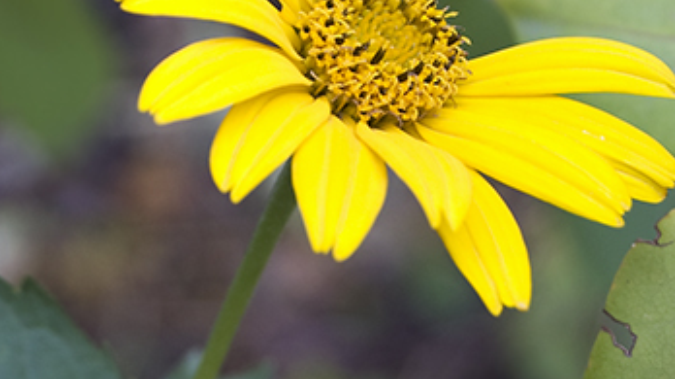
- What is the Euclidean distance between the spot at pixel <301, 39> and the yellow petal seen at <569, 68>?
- 32 millimeters
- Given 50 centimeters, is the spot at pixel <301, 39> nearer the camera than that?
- yes
